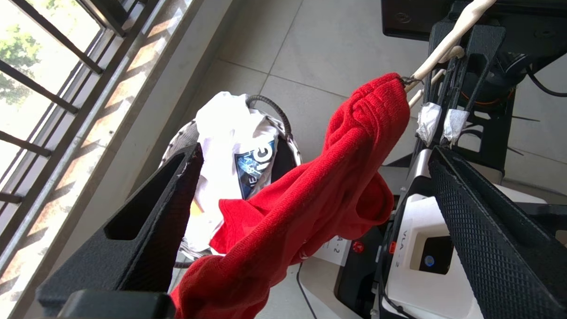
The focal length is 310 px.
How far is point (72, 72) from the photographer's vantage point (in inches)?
33.64

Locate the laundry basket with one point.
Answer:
(289,134)

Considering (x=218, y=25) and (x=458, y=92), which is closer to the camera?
(x=458, y=92)

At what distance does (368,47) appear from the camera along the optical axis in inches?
47.44

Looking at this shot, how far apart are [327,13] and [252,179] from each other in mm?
907

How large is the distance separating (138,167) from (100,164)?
0.591ft

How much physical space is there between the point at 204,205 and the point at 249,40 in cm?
81.4

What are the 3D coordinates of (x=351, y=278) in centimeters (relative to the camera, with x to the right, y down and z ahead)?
(16.5, 28.8, 72.4)

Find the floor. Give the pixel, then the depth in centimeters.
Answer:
[327, 44], 122.9 centimeters

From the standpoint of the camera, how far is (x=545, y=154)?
1.04 metres

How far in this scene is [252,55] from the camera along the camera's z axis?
4.099 ft

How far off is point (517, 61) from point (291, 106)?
0.79m

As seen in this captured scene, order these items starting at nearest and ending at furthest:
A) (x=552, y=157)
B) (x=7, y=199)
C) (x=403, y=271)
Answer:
(x=403, y=271) < (x=7, y=199) < (x=552, y=157)

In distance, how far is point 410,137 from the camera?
1072 millimetres

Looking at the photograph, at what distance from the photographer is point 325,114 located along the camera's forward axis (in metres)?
1.14

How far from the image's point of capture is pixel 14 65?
0.70 metres

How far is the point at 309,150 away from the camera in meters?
1.10

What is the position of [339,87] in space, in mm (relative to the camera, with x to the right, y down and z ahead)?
(212, -276, 1163)

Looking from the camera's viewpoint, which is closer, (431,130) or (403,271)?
(431,130)
